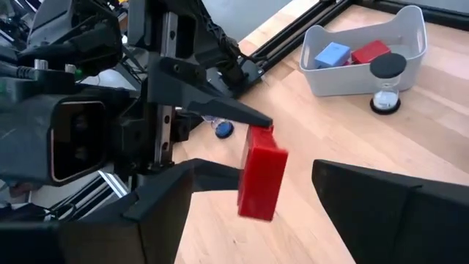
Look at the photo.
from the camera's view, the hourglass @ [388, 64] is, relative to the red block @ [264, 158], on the right.
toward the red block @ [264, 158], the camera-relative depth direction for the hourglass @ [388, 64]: closer
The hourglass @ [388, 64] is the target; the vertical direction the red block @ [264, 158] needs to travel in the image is up.
